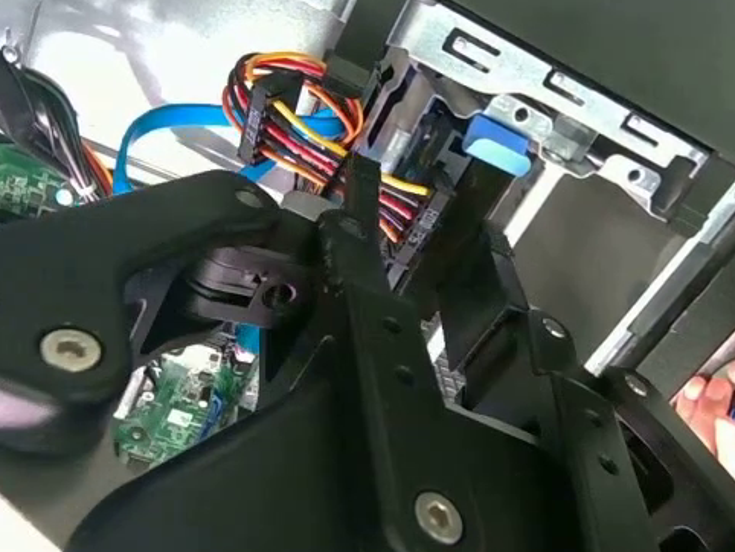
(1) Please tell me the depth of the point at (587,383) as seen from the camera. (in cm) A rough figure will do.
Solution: 12 cm
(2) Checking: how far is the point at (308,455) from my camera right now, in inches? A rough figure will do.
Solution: 3 in
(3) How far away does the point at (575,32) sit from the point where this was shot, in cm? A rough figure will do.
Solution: 12 cm
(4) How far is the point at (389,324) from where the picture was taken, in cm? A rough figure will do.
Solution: 9 cm
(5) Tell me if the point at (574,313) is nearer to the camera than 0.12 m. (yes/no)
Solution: no
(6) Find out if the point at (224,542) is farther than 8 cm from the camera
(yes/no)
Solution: no
